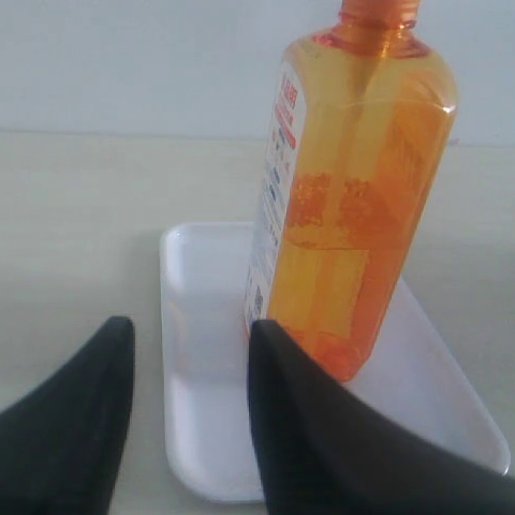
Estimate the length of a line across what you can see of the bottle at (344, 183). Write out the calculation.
Actual size ≈ 9.0 cm
Opposite edges: (266, 169), (425, 198)
Apparent size = sqrt((425 - 266)^2 + (198 - 169)^2) = 162 px
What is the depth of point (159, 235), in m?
0.493
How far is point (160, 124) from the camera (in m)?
0.677
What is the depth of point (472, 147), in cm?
70.2
